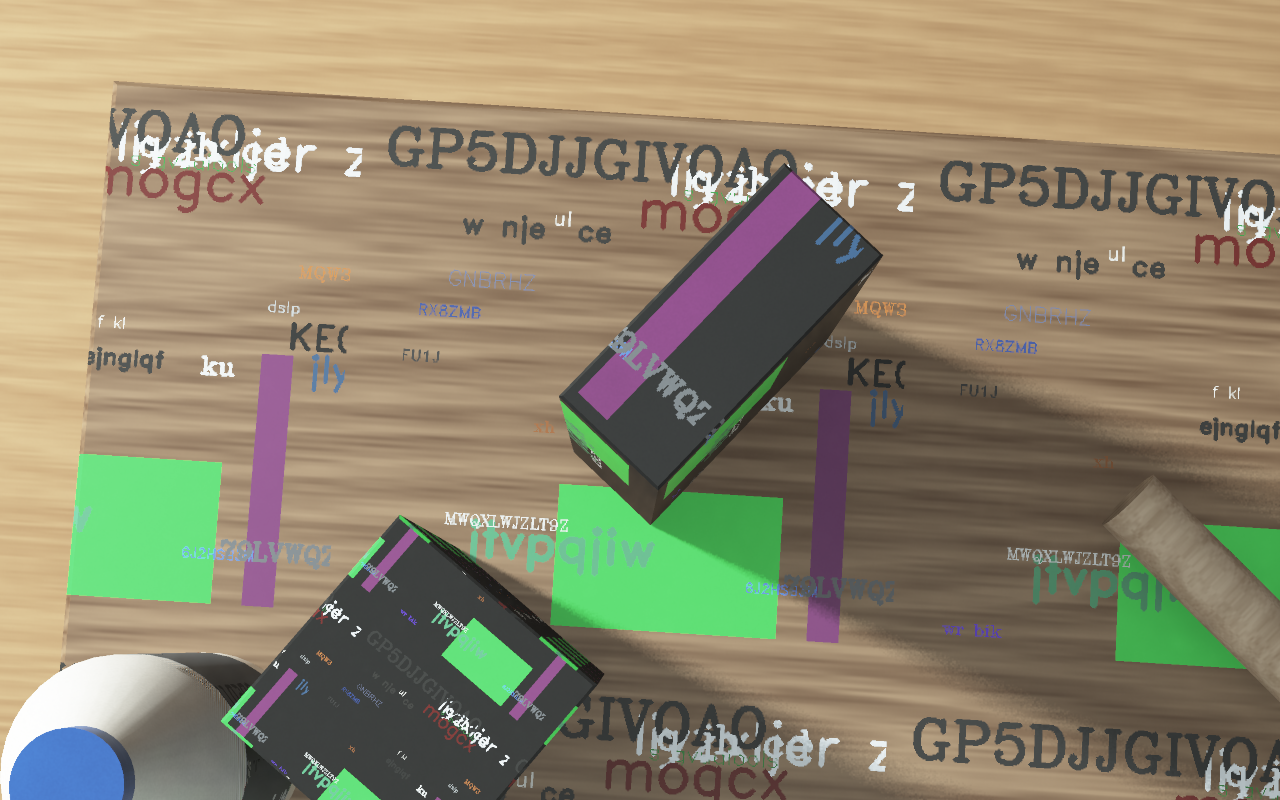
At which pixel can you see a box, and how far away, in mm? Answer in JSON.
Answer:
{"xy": [413, 682], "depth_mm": 561}

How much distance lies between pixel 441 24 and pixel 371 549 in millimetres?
961

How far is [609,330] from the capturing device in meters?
0.78

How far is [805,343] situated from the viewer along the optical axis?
0.64 metres

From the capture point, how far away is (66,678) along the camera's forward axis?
62.7 centimetres

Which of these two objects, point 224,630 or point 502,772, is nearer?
point 502,772

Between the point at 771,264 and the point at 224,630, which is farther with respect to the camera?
the point at 224,630

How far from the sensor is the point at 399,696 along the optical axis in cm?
56.1

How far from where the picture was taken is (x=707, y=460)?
73.2cm

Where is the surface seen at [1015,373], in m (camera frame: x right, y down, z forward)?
(0.133, -0.009, 0.780)

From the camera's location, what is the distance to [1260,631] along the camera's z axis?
0.74m

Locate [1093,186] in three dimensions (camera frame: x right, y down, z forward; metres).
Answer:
(0.163, -0.077, 0.787)

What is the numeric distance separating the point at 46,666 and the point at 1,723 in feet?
0.15

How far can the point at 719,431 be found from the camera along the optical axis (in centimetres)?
62.5

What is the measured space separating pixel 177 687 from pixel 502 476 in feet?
0.59

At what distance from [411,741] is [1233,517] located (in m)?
0.35

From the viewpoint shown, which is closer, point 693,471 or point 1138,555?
point 693,471

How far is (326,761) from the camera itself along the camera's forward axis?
55.9cm
